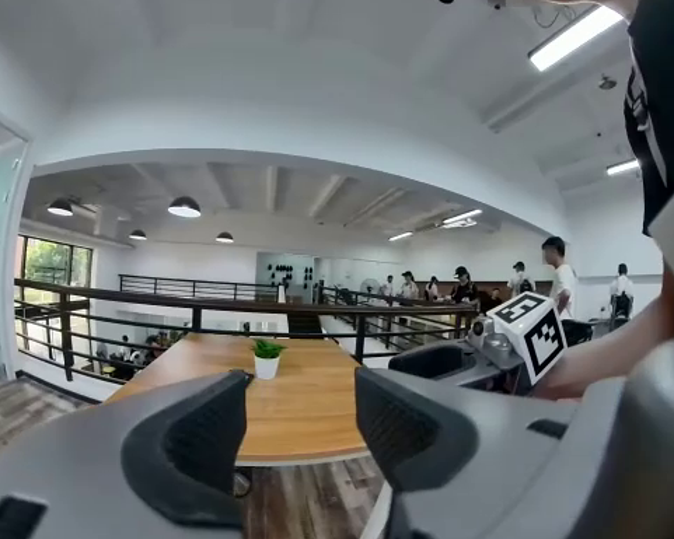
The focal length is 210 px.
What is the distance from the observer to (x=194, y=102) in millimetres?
1270

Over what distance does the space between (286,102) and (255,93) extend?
295 mm

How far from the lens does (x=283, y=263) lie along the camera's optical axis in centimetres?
691.2

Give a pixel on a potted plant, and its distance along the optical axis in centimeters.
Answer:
(266, 357), 78.4 centimeters

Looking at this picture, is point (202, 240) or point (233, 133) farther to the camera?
point (202, 240)

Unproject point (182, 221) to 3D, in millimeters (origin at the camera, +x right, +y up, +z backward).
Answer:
(-4929, 1586, -5652)

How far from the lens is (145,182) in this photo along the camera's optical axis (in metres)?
3.65

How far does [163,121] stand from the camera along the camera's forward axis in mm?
1177

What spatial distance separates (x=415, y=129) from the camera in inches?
77.40

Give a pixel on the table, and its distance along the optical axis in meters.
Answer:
(308, 402), 0.651 meters

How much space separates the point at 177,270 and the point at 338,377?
709.3cm

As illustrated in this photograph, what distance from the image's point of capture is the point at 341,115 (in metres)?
1.69

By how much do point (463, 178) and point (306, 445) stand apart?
8.704 feet

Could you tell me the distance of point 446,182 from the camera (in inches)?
79.20

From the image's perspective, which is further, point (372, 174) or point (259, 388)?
point (372, 174)

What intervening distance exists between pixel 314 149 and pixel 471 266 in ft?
18.60

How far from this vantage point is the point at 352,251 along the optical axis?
23.485 ft

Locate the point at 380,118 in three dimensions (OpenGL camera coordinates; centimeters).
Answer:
(46.6, 147.0, -183.2)

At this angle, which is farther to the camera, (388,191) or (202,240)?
(202,240)
